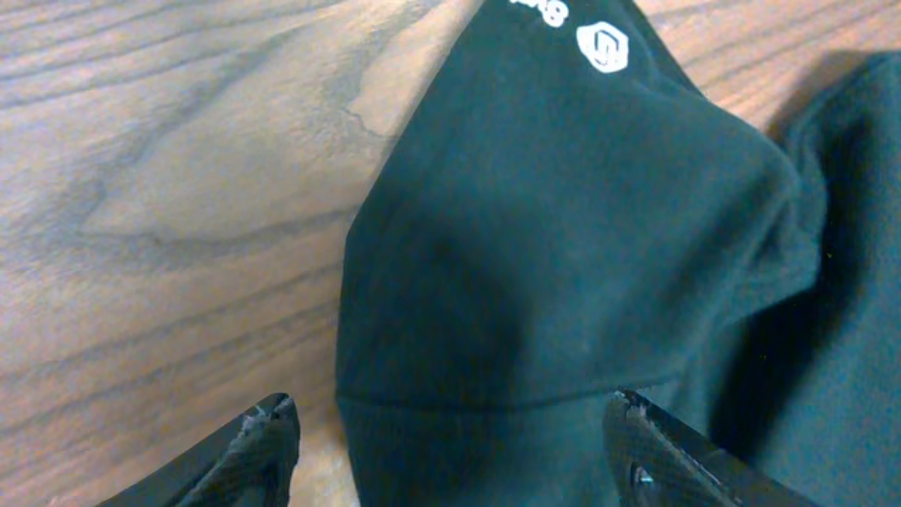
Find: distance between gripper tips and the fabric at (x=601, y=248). About 8.5 cm.
